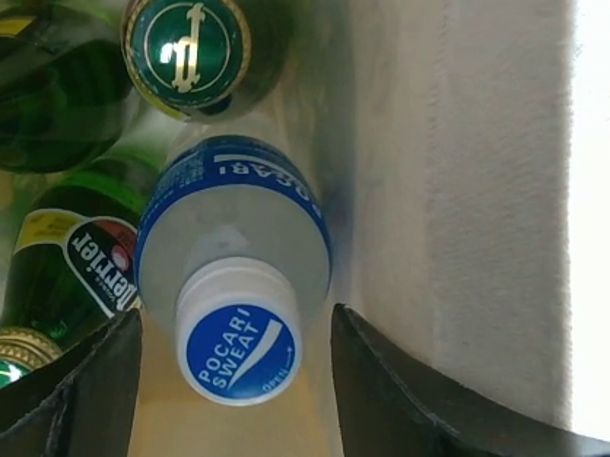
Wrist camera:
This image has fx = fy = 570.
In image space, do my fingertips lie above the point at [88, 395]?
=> Yes
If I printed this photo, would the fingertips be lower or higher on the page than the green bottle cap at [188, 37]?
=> Lower
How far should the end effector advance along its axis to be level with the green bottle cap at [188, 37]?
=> ~33 mm
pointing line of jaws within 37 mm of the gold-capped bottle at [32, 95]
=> No
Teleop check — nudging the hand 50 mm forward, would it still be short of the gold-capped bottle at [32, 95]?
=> Yes
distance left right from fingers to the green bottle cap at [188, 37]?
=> Left 9 mm
